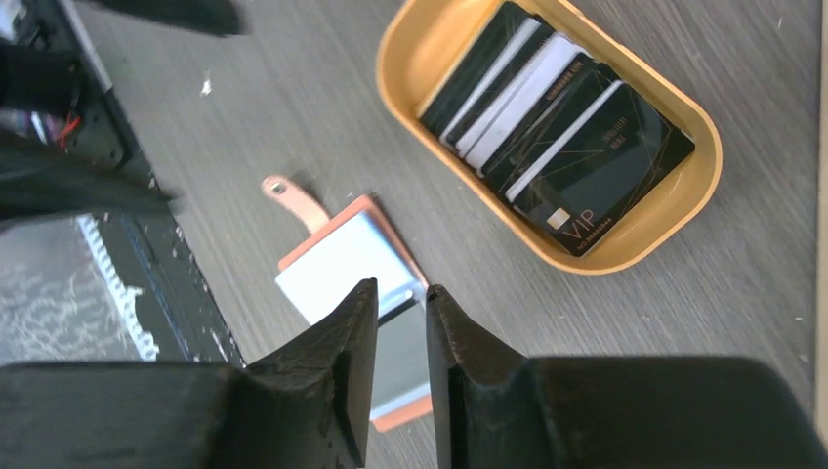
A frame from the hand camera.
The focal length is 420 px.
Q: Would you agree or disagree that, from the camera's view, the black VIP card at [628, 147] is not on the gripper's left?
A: Agree
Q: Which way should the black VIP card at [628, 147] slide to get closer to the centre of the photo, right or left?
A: Left
